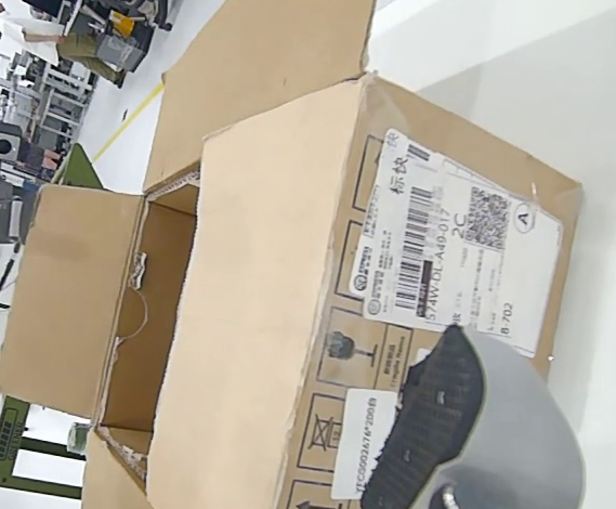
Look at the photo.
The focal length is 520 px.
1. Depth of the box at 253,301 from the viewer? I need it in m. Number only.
0.256
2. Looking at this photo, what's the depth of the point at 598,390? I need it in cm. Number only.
28.9
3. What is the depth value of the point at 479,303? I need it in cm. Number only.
27.5
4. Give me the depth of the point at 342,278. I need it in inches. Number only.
9.0
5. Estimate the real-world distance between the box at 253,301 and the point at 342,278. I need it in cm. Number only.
5.0
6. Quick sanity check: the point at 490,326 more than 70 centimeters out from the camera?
no
